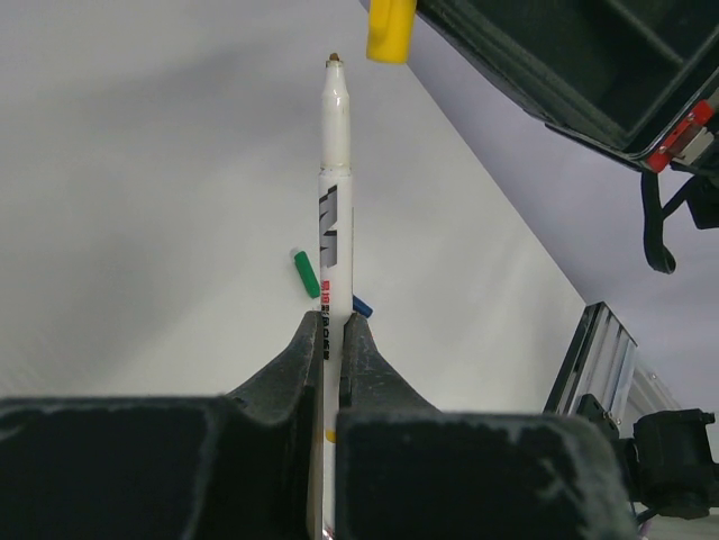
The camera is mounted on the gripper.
depth at the yellow cap seen at (x=391, y=32): 4in
closer one (the spot at pixel (x=573, y=227), the held pen seen at (x=335, y=204)): The held pen seen at (x=335, y=204)
distance camera to the spot at pixel (x=571, y=177): 25in
foreground pick, the spot at pixel (x=415, y=236) vs the spot at pixel (x=83, y=421): The spot at pixel (x=83, y=421)
